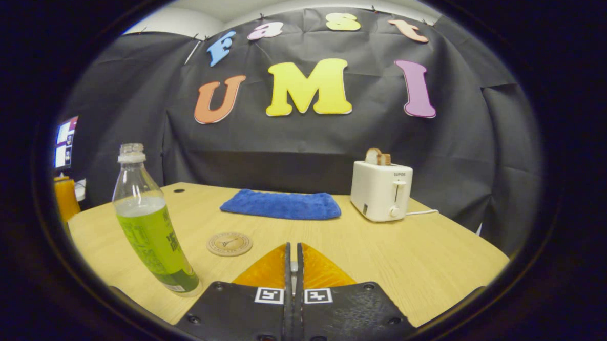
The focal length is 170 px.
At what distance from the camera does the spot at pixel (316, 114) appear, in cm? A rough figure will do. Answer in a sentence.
The distance between the lens and the spot at pixel (316, 114) is 61 centimetres.
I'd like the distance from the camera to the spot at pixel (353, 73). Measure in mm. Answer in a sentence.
From the lens, the spot at pixel (353, 73) is about 558 millimetres away.
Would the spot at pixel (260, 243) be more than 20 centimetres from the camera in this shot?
Yes
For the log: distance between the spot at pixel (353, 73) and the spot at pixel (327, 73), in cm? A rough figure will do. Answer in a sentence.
The spot at pixel (353, 73) and the spot at pixel (327, 73) sit about 11 centimetres from each other.
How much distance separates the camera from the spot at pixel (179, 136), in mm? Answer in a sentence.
In this image, the depth of the spot at pixel (179, 136) is roughly 732 millimetres.
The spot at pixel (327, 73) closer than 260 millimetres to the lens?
No
